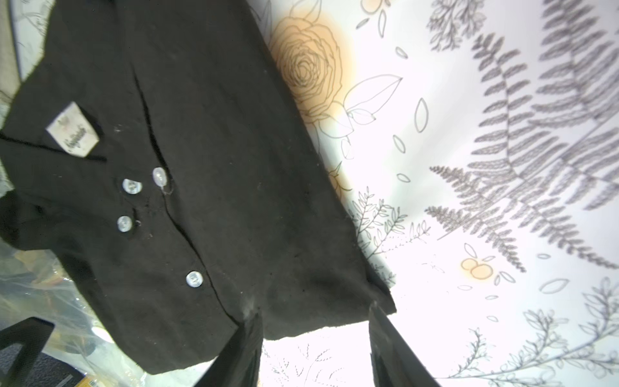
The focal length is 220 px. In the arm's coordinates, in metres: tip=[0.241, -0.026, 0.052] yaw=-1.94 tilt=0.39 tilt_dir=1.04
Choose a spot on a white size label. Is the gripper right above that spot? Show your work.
White size label: at (72, 131)
Spot straight below the gripper: (335, 266)
Offset right in the image ≈ -0.174 m
Offset up in the image ≈ 0.065 m
Image right, in the arm's axes = (cos(yaw), sin(yaw)) = (cos(-1.94), sin(-1.94)) = (-0.361, -0.933)
Image up, in the arm's axes = (-sin(yaw), cos(yaw)) = (0.933, -0.361)
Move = offset right · image right + offset up · image up = -0.174 · (-0.361, -0.933) + 0.065 · (0.933, -0.361) = (0.123, 0.139) m
Target = tip + move = (0.241, -0.026) + (0.123, 0.139) = (0.364, 0.113) m
Distance to move = √(0.123² + 0.139²) = 0.186 m
Lined up (within 0.02 m)? 0.186 ≥ 0.02, so no
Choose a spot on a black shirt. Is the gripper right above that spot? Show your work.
Black shirt: at (166, 71)
Spot straight below the gripper: (335, 266)
Offset right in the image ≈ -0.081 m
Offset up in the image ≈ 0.094 m
Image right, in the arm's axes = (cos(yaw), sin(yaw)) = (cos(-1.94), sin(-1.94)) = (-0.361, -0.933)
Image up, in the arm's axes = (-sin(yaw), cos(yaw)) = (0.933, -0.361)
Move = offset right · image right + offset up · image up = -0.081 · (-0.361, -0.933) + 0.094 · (0.933, -0.361) = (0.117, 0.042) m
Target = tip + move = (0.241, -0.026) + (0.117, 0.042) = (0.358, 0.016) m
Distance to move = √(0.117² + 0.042²) = 0.124 m
Lined up (within 0.02 m)? 0.124 ≥ 0.02, so no
